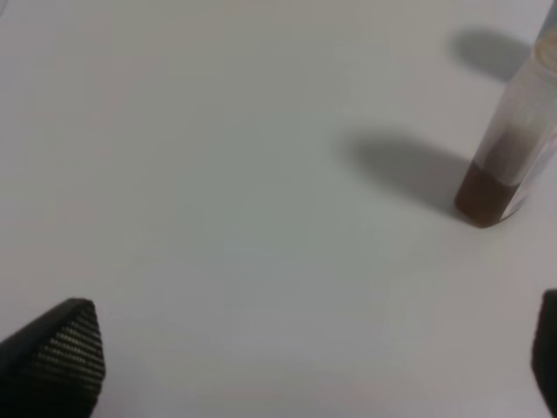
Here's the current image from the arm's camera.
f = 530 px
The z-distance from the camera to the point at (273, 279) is 0.34 m.
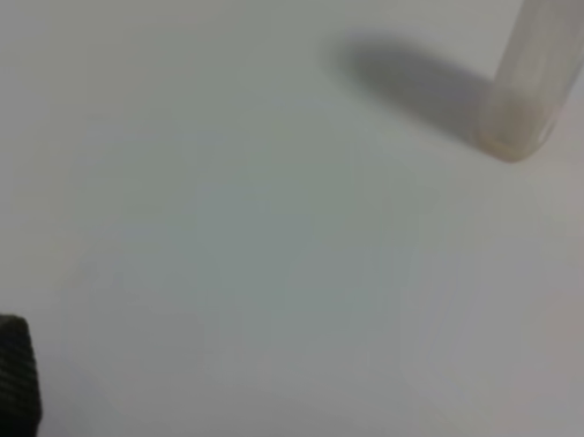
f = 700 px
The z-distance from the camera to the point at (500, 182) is 0.39 m.
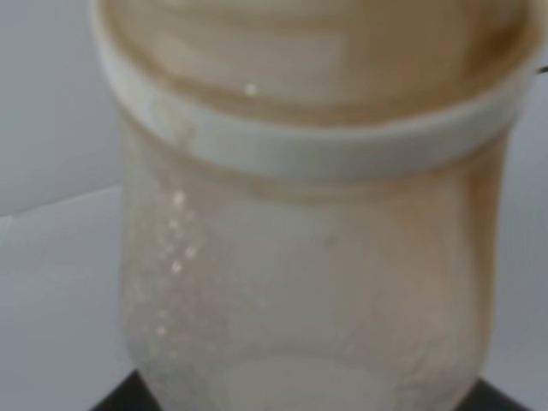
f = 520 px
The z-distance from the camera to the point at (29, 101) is 0.30 m.
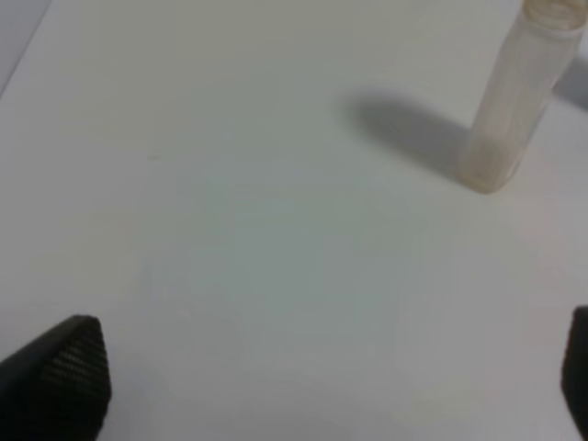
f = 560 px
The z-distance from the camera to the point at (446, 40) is 0.52 m.
